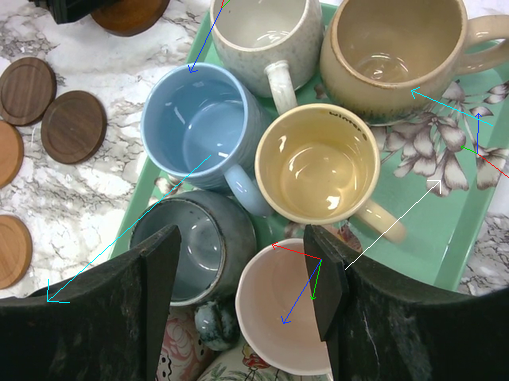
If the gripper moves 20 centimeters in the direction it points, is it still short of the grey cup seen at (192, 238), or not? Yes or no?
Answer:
no
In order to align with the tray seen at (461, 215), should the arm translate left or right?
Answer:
right
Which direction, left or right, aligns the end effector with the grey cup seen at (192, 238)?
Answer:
left
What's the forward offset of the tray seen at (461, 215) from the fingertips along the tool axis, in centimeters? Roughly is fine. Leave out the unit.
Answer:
7
